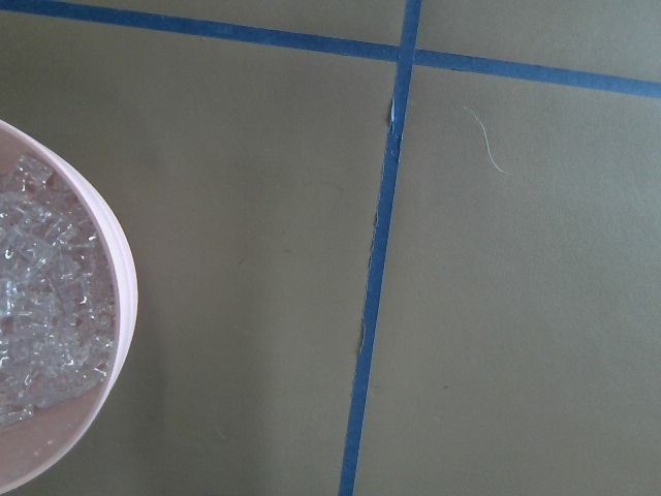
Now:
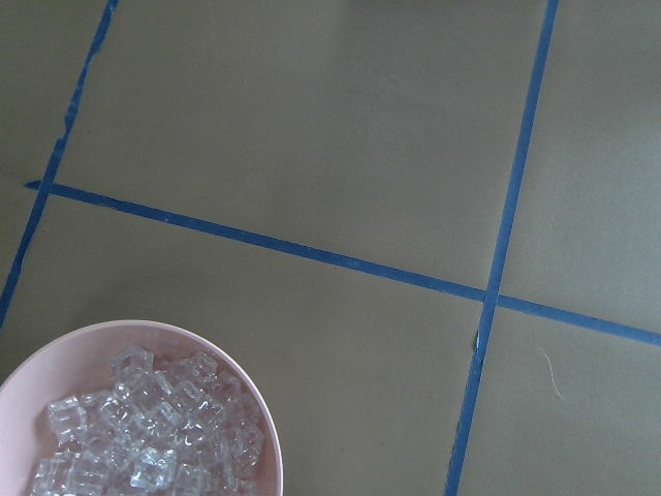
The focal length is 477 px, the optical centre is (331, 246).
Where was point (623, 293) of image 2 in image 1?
[574, 30]
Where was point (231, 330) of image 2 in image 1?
[79, 136]
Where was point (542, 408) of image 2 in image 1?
[477, 186]
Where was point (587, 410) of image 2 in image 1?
[531, 182]
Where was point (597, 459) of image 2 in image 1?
[545, 237]
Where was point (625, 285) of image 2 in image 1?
[577, 19]
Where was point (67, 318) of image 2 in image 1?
out of view
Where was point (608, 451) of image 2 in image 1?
[558, 226]
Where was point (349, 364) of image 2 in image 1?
[234, 161]
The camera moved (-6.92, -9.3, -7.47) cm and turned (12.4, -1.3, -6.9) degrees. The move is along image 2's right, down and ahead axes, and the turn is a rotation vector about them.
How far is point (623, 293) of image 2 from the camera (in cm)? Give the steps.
In image 1: (574, 30)
Lens distortion: small
Corrected for the turn = (574, 30) rotated by (-12.4, 1.3, 6.9) degrees = (589, 172)
Disparity in y = 172 − 293 = -121 px
Pixels from centre = 172 − 246 = -74 px
Depth = (focal length × move down − pixels from centre × move ahead) / disparity = (477 × (-9.3) − (-74) × (-7.47)) / (-121) = (-4436.1 − 552.78) / (-121) = -4988.88 / (-121) = 41.2 cm
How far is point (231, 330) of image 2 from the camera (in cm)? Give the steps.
In image 1: (79, 136)
Lens distortion: small
Corrected for the turn = (79, 136) rotated by (-12.4, 1.3, 6.9) degrees = (109, 214)
Disparity in x = 109 − 231 = -122 px
Pixels from centre = 109 − 331 = -222 px
Depth = (focal length × move right − pixels from centre × move ahead) / disparity = (477 × (-6.92) − (-222) × (-7.47)) / (-122) = (-3300.84 − 1658.34) / (-122) = -4959.18 / (-122) = 40.6 cm
